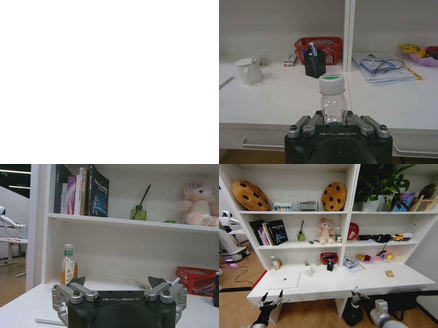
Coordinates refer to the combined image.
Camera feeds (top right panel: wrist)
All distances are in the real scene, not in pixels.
### How far from the point at 414,152 is the point at 234,50?
around 1095 mm

### Please compare the point at 361,18 and the point at 414,152 and say which is nearer to the camera.
the point at 414,152

### What is the distance between the camera and the point at 234,50?
around 886 mm

